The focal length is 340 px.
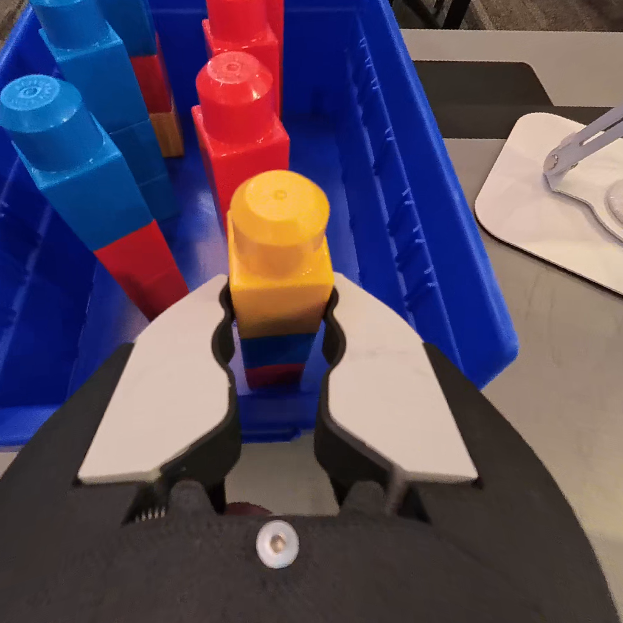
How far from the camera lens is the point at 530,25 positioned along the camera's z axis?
1.885m

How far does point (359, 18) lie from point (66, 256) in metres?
0.257

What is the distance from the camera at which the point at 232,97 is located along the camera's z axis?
11.1 centimetres

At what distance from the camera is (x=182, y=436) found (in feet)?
0.216

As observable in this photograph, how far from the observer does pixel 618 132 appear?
0.229 meters

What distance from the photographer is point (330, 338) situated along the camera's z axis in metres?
0.103

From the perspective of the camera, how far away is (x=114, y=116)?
169 mm

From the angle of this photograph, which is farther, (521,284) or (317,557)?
(521,284)

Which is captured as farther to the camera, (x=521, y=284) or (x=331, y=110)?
(x=331, y=110)

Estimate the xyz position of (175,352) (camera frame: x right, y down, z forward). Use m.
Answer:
(-0.036, 0.010, 0.086)

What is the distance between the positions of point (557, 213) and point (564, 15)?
8.335 feet

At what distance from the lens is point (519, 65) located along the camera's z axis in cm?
37.7

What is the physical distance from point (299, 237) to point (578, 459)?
0.211 metres

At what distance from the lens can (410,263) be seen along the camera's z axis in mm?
176

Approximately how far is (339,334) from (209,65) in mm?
101

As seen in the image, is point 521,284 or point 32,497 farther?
point 521,284

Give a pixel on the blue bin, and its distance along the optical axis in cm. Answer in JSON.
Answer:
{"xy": [441, 207], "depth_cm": 15.1}

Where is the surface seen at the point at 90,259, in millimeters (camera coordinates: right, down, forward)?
(-151, -35, 217)
